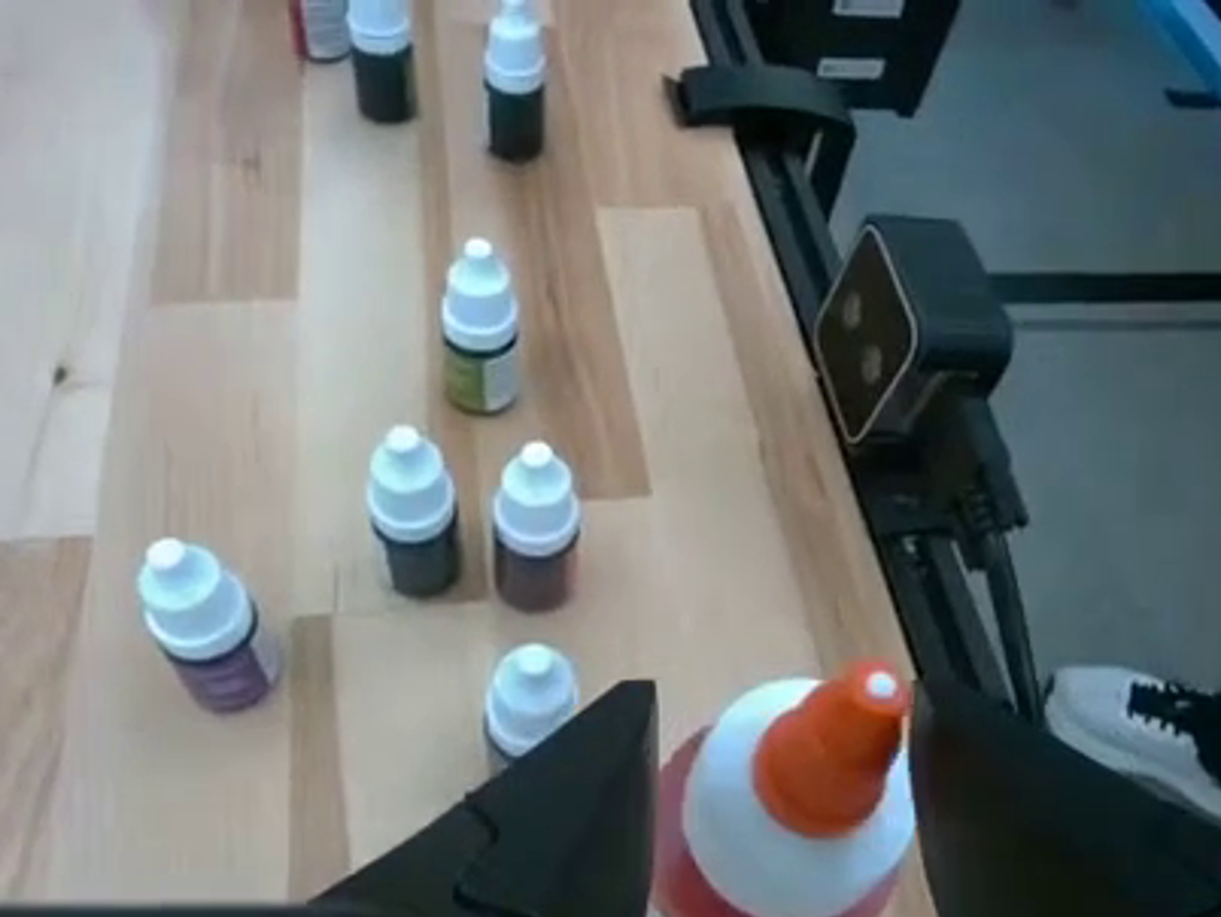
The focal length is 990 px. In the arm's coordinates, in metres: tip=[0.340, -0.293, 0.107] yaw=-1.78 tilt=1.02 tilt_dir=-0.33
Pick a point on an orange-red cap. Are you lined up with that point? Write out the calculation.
Orange-red cap: at (827, 748)
Spot straight below the gripper: (793, 726)
Offset right in the picture: about 0.001 m
Offset up in the picture: about -0.006 m
Picture right, in the arm's axes = (cos(yaw), sin(yaw)) = (cos(-1.78), sin(-1.78)) = (-0.208, -0.978)
Picture up, in the arm's axes = (-sin(yaw), cos(yaw)) = (0.978, -0.208)
Move = offset right * picture right + offset up * picture up = 0.001 * (-0.208, -0.978) + (-0.006) * (0.978, -0.208) = (-0.006, 0.000) m
Target = tip + move = (0.340, -0.293) + (-0.006, 0.000) = (0.334, -0.293) m
Length of the move = sqrt((-0.006)^2 + 0.000^2) = 0.006 m
Lined up (within 0.02 m)? 0.006 < 0.02, so yes
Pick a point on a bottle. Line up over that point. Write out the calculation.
Bottle: at (198, 608)
Spot straight below the gripper: (793, 726)
Offset right in the picture: about -0.091 m
Offset up in the picture: about 0.048 m
Picture right, in the arm's axes = (cos(yaw), sin(yaw)) = (cos(-1.78), sin(-1.78)) = (-0.208, -0.978)
Picture up, in the arm's axes = (-sin(yaw), cos(yaw)) = (0.978, -0.208)
Move = offset right * picture right + offset up * picture up = -0.091 * (-0.208, -0.978) + 0.048 * (0.978, -0.208) = (0.066, 0.079) m
Target = tip + move = (0.340, -0.293) + (0.066, 0.079) = (0.406, -0.214) m
Length of the move = sqrt(0.066^2 + 0.079^2) = 0.103 m
Lined up already (within 0.02 m)? 0.103 >= 0.02, so no
